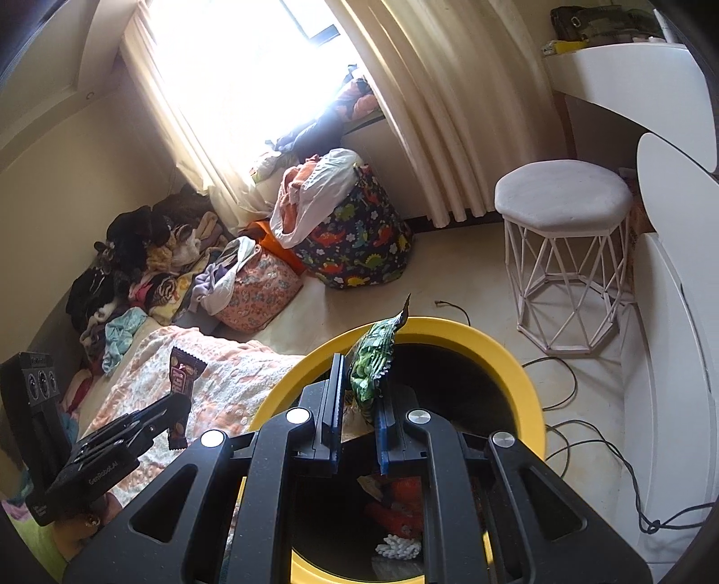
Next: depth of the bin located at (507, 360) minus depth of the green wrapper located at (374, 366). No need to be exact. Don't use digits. nine centimetres
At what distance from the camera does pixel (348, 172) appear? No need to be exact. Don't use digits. one hundred three centimetres
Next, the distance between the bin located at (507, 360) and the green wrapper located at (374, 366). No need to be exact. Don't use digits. fifteen centimetres
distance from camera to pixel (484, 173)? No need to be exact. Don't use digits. ninety-eight centimetres
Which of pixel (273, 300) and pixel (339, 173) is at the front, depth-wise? pixel (339, 173)
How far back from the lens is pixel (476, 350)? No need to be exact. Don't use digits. twenty-two centimetres
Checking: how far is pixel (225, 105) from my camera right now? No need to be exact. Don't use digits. one hundred forty-nine centimetres
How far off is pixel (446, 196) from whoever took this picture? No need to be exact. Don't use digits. one hundred ten centimetres
